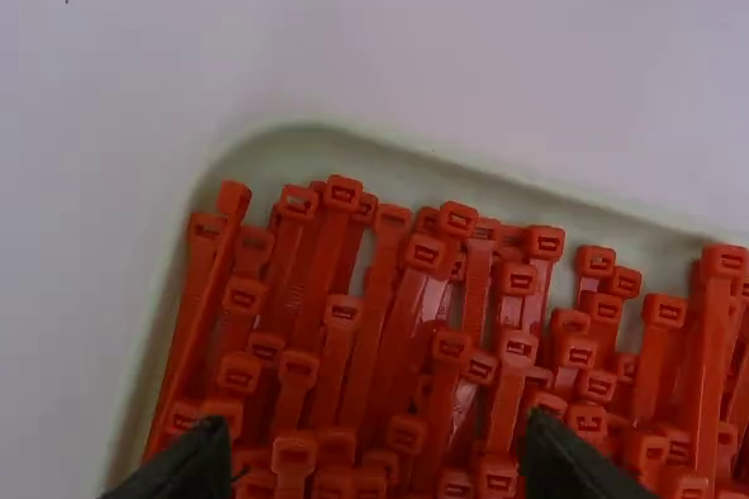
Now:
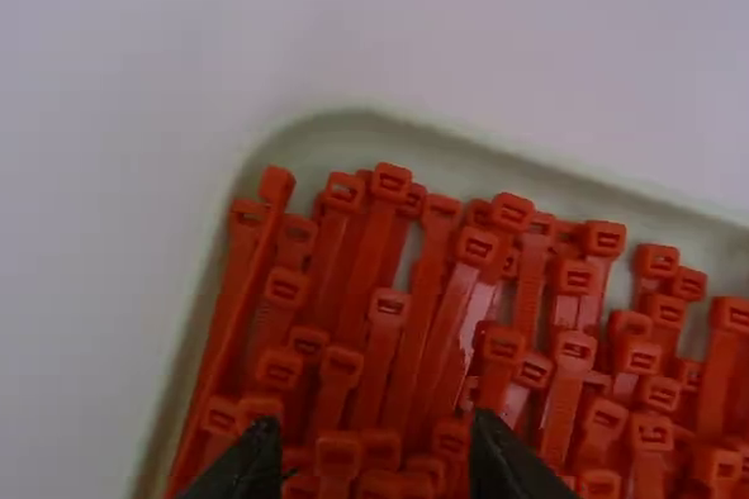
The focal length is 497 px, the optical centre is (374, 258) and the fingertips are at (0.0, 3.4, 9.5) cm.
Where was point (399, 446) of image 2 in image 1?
[354, 442]
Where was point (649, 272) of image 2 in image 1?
[588, 272]
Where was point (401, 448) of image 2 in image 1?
[356, 445]
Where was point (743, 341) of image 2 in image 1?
[673, 334]
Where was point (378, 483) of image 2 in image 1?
[332, 477]
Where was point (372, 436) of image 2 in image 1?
[329, 434]
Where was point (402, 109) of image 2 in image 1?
[352, 125]
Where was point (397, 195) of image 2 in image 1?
[349, 206]
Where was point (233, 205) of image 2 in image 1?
[192, 218]
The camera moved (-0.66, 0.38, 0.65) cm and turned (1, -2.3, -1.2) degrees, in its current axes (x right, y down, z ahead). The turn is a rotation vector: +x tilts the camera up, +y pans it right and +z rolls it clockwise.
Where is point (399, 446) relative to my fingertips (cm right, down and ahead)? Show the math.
Same point in image 1: (354, 442)
Lens distortion: small
Corrected for the turn = (354, 442) rotated by (-1, 2.3, 1.2) degrees = (370, 451)
Shift in x = 370 - 399 = -29 px
Pixels from centre = 370 - 374 = -4 px
Depth = (focal length × move right - pixels from centre × move ahead) / shift = (497 × (-0.66) - (-4) × 0.65) / (-29) = (-328.02 - (-2.6)) / (-29) = -325.42 / (-29) = 11.2 cm
Right of the camera = (x - centre x) × depth / focal length = (399 - 374) × 11.2 / 497 = 0.6 cm
Down from the camera = (y - centre y) × depth / focal length = (446 - 258) × 11.2 / 497 = 4.2 cm
Offset = (right, down, depth) - fingertips = (0.6, 4.2, 11.2) - (0.0, 3.4, 9.5) = (0.6, 0.8, 1.7) cm
If I closed now, would that point be between the fingertips? maybe
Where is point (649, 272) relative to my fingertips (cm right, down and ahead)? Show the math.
Same point in image 1: (588, 272)
Lens distortion: small
Corrected for the turn = (588, 272) rotated by (-1, 2.3, 1.2) degrees = (612, 286)
Shift in x = 612 - 649 = -37 px
Pixels from centre = 612 - 374 = 238 px
Depth = (focal length × move right - pixels from centre × move ahead) / shift = (497 × (-0.66) - 238 × 0.65) / (-37) = (-328.02 - 154.7) / (-37) = -482.72 / (-37) = 13.0 cm
Right of the camera = (x - centre x) × depth / focal length = (649 - 374) × 13.0 / 497 = 7.2 cm
Down from the camera = (y - centre y) × depth / focal length = (272 - 258) × 13.0 / 497 = 0.4 cm
Offset = (right, down, depth) - fingertips = (7.2, 0.4, 13.0) - (0.0, 3.4, 9.5) = (7.2, -3.0, 3.5) cm
If I closed now, would that point be between the fingertips? no
